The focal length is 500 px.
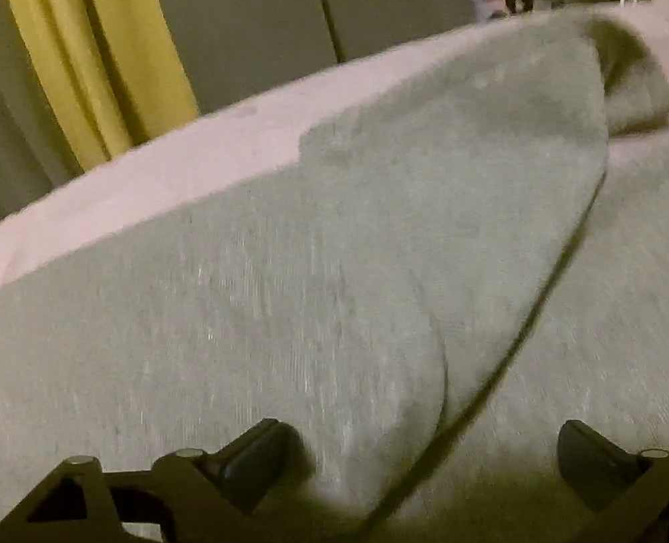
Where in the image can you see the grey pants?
[345,272]

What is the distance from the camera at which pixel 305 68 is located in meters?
1.031

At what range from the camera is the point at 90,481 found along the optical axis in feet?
0.259

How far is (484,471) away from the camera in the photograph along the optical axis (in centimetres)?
12.4

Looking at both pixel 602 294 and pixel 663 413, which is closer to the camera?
pixel 663 413

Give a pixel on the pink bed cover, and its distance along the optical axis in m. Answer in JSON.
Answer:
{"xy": [158, 172], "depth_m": 0.302}

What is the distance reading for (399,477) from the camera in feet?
0.408

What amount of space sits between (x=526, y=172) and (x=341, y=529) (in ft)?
0.523

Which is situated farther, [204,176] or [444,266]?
[204,176]

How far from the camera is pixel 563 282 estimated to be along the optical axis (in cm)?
16.1

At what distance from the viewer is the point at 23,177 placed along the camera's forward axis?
986 millimetres

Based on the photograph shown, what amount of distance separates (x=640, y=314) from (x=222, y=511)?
0.466ft

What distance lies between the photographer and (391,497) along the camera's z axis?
121mm

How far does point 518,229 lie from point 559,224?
0.054 feet

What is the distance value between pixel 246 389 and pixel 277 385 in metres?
0.012

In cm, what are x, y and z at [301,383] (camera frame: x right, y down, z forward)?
(-1.1, 3.5, 15.4)

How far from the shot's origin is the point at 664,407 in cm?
11.9

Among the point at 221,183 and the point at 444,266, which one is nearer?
the point at 444,266

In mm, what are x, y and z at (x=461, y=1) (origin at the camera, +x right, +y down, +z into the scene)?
(263, -630, 999)
